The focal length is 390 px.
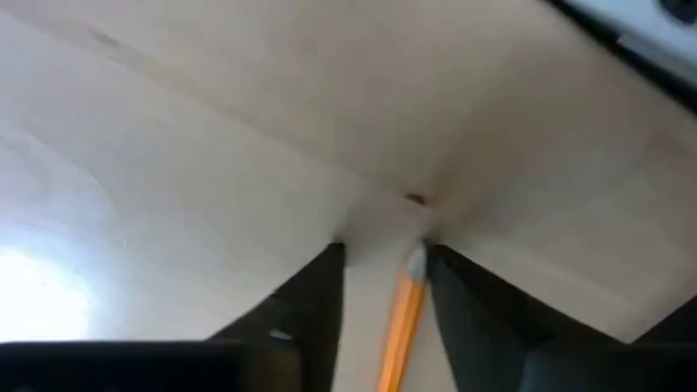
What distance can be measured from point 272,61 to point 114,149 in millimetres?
40

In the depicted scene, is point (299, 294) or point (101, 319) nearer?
point (299, 294)

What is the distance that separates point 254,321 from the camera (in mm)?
63

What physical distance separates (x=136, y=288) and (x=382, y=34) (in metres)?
0.09

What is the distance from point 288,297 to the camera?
0.235 ft

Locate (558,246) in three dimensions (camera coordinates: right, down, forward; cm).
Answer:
(6.0, 1.4, 10.8)

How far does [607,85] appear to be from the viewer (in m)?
0.09

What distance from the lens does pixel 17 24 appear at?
0.07m

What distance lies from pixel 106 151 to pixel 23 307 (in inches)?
2.21

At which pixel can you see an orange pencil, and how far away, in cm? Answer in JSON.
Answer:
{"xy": [400, 338], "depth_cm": 12.4}

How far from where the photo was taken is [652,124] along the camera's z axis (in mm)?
90

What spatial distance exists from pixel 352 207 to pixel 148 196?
4.7 cm

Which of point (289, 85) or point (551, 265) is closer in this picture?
point (289, 85)

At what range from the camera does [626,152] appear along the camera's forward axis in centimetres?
9.4

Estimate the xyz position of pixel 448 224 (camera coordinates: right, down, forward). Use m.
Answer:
(0.026, 0.008, 0.102)

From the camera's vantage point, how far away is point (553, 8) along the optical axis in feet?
0.25

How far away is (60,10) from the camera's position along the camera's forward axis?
0.07 meters
